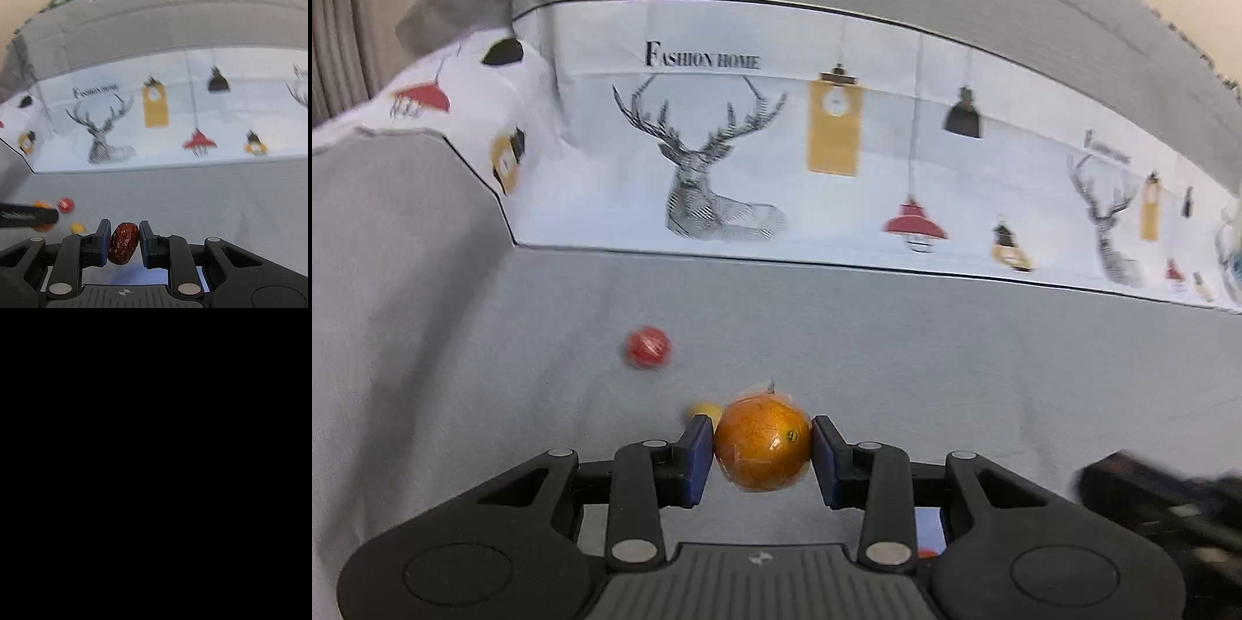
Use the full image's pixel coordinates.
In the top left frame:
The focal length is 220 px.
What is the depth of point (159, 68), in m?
0.501
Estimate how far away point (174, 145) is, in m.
0.508
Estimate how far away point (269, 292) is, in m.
0.048
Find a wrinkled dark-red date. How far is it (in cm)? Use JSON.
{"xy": [123, 242], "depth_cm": 13.2}
